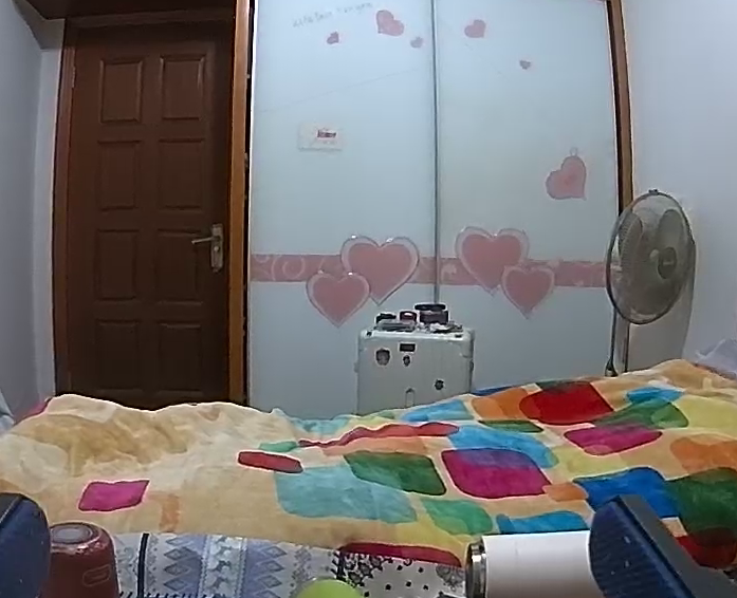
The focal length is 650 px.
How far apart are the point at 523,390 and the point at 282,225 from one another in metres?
1.247

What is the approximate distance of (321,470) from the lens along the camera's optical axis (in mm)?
888

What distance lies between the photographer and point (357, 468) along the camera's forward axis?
0.897 m

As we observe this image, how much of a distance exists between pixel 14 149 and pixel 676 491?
8.882ft

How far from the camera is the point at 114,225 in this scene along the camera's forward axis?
2.802m

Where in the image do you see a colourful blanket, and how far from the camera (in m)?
(425, 468), 0.966 m

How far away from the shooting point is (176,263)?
2.843 metres

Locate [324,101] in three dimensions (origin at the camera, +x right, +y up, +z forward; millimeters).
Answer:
(-157, 725, 2316)

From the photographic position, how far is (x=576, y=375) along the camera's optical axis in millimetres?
2454

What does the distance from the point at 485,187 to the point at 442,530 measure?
178.6 centimetres

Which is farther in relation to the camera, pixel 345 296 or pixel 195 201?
pixel 195 201

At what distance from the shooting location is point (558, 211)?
95.52 inches

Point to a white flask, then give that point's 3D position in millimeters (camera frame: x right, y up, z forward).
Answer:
(531, 574), at (131, -215, 470)

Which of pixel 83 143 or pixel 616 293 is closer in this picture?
pixel 616 293

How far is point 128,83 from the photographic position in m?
2.775

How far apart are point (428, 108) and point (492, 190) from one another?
0.388 metres

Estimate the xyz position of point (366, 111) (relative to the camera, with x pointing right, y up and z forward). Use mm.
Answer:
(-2, 691, 2334)

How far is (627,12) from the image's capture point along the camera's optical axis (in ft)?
7.715

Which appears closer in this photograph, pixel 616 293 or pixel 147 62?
pixel 616 293
